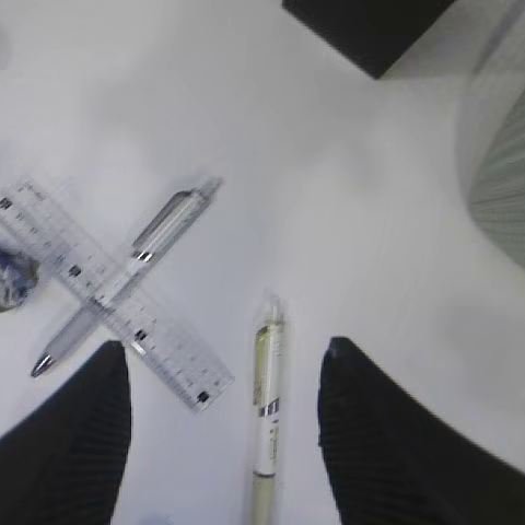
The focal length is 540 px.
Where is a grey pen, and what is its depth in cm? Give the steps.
Pixel: (186, 205)
Opposite edges: (32, 376), (210, 179)
Apparent span = sqrt((210 - 32)**2 + (376 - 179)**2) = 266 px
True span ~ 14.6 cm
Distance = focal length * true span / apparent span = 540 * 14.6 / 266 = 29.6 cm
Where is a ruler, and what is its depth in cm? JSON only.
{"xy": [25, 210], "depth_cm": 29.9}
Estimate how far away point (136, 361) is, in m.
0.303
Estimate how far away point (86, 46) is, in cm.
31.0
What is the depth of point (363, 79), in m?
0.315
